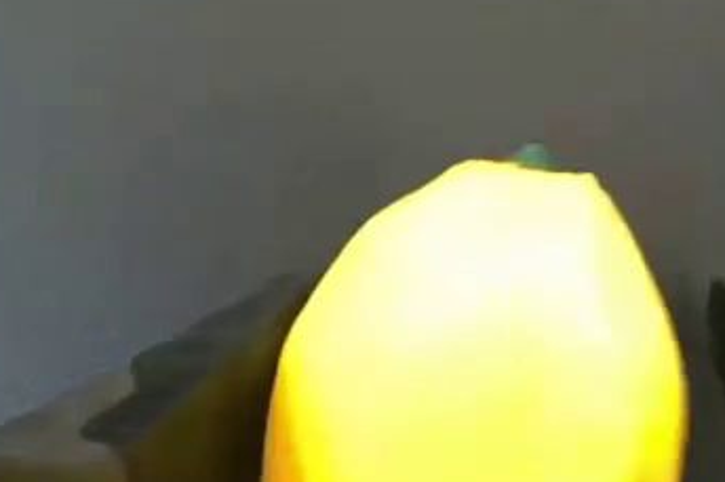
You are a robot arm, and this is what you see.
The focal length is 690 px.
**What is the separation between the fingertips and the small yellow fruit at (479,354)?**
31 millimetres.

